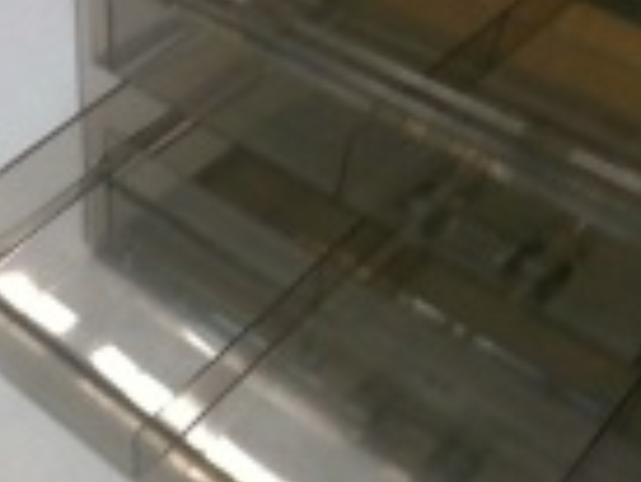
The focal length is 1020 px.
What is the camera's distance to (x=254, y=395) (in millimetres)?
284

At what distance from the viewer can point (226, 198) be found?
26.0 cm

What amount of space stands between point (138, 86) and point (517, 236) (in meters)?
0.10

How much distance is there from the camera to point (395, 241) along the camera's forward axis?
23.1cm

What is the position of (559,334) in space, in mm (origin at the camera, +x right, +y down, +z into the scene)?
(47, 19, 219)

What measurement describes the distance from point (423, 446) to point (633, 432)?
0.06m

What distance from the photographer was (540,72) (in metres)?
0.29

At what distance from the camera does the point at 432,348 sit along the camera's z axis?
24.0cm

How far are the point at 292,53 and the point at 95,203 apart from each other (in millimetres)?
97

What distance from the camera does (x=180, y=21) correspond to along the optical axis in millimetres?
236

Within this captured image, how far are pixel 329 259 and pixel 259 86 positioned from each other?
0.145 ft

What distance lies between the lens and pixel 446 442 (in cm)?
25.5

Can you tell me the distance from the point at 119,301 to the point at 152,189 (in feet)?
0.14

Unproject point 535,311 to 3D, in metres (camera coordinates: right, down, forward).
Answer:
(0.042, 0.015, 0.219)

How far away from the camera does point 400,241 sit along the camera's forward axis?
230 millimetres

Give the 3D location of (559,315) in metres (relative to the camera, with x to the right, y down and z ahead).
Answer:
(0.046, 0.015, 0.217)

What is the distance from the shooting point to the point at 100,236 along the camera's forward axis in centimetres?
30.5
